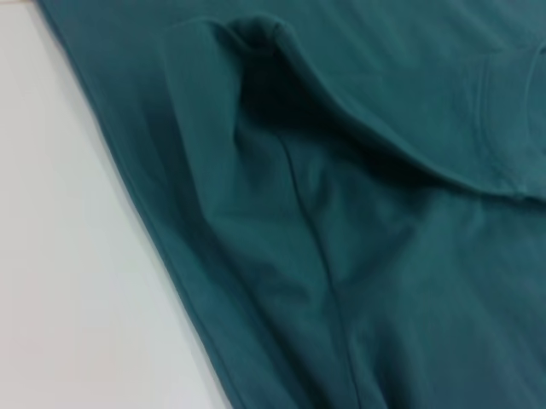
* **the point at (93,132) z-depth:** 24.0 cm
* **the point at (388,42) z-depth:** 31.9 cm
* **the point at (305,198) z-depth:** 23.0 cm
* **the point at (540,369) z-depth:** 22.0 cm
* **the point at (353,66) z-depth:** 30.2 cm
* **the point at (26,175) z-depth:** 22.2 cm
